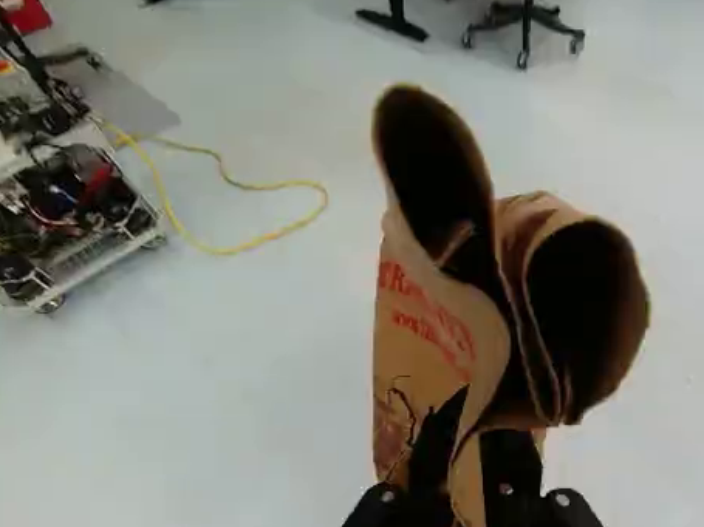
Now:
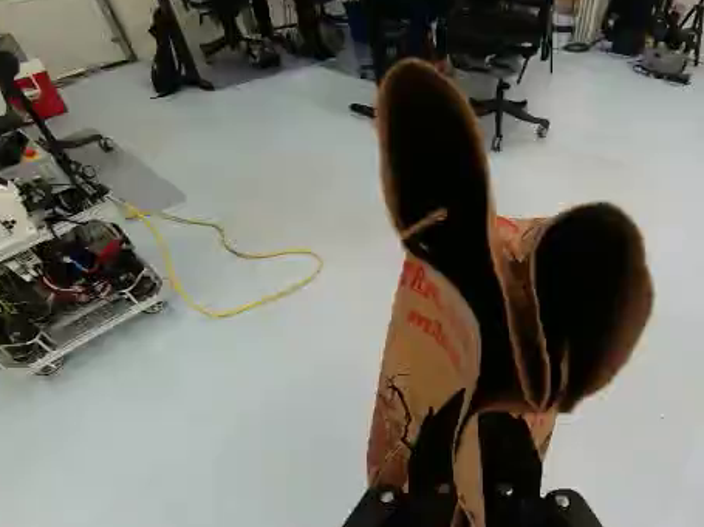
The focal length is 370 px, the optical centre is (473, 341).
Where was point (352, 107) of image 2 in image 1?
[358, 14]
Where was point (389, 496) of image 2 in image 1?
on the gripper
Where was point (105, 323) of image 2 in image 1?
[102, 259]
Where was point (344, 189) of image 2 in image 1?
[350, 112]
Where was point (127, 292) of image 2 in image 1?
[122, 226]
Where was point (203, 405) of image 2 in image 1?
[208, 349]
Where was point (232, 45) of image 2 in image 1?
out of view
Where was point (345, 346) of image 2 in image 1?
[354, 291]
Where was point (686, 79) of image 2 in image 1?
out of view
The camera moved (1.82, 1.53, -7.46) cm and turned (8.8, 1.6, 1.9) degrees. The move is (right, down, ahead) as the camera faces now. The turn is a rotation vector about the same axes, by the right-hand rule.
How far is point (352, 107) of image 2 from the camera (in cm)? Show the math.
Match in image 1: (358, 14)
Lens distortion: small
With the camera's turn undone = (358, 14) rotated by (-8.8, -1.6, -1.9) degrees = (351, 105)
Disparity in y = 105 − 107 = -2 px, too small to triangulate
Estimated depth ≈ 259.1 cm
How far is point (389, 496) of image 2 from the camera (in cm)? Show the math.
Match in image 1: it moves with the camera, so can't triangulate
Estimated depth ≈ 12.7 cm
